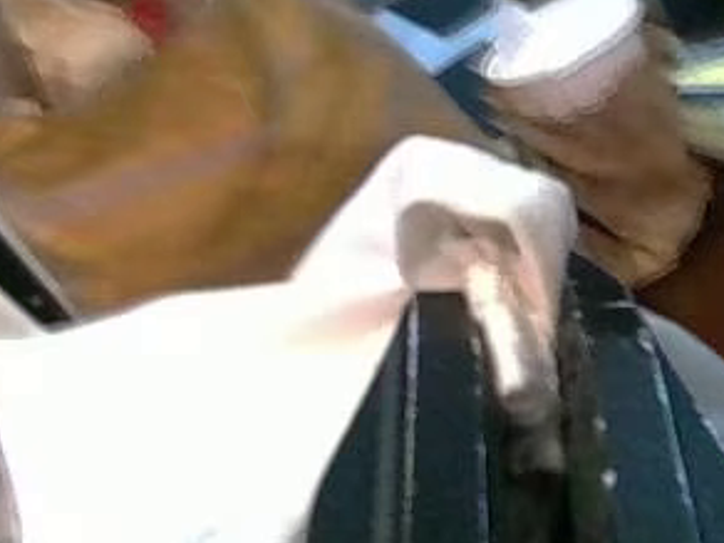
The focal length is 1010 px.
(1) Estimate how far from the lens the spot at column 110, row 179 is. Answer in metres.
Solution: Approximately 0.339 metres.
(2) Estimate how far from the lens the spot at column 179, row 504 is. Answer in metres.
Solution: Approximately 0.115 metres.
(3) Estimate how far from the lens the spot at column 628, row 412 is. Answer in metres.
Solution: Approximately 0.079 metres.
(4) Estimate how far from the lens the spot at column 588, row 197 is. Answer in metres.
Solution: Approximately 0.483 metres.
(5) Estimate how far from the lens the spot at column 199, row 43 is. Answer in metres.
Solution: Approximately 0.314 metres.
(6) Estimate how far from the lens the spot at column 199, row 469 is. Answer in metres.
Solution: Approximately 0.116 metres.
